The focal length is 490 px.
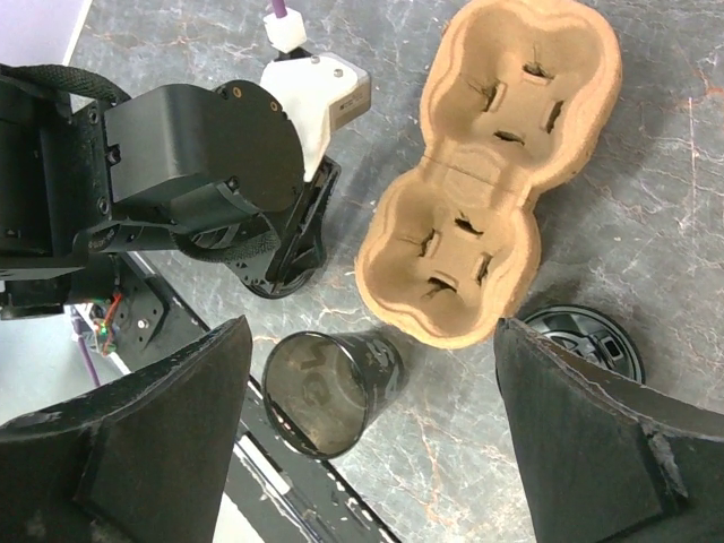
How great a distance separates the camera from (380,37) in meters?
0.407

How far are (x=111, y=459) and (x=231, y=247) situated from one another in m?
0.227

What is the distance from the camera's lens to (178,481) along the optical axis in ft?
0.314

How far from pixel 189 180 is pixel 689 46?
315mm

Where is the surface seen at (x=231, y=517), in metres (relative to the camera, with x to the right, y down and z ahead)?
(-0.134, 0.253, 0.503)

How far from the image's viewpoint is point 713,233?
11.73 inches

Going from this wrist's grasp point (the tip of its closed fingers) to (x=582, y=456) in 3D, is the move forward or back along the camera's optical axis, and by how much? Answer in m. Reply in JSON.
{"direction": "back", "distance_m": 0.064}

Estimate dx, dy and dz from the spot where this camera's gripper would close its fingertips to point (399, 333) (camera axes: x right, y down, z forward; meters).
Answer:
(0.029, 0.034, 0.258)

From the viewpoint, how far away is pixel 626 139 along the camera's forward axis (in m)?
0.321

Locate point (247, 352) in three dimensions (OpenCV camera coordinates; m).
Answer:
(-0.034, 0.024, 0.148)

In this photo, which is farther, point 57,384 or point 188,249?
point 57,384

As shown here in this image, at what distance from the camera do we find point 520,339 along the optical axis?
12.2 centimetres

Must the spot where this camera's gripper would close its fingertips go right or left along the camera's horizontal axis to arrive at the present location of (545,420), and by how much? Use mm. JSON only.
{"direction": "right", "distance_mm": 36}

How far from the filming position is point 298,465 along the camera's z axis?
462mm

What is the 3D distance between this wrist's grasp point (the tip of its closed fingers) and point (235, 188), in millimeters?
84

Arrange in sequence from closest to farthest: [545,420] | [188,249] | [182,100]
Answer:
[545,420]
[182,100]
[188,249]

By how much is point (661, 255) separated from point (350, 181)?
245 millimetres

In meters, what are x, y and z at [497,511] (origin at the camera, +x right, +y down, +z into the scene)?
(0.104, 0.185, 0.371)

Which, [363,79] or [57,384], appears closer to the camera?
[363,79]

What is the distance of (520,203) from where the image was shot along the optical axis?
0.284 m

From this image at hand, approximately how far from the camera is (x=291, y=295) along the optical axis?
459mm

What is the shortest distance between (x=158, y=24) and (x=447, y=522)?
57.5 centimetres

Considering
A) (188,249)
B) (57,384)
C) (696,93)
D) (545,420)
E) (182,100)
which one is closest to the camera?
(545,420)

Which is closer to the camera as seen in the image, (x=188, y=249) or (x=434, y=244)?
(x=188, y=249)

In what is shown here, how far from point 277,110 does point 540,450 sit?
0.173 m

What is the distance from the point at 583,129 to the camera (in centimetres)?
26.4

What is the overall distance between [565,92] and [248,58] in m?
0.310
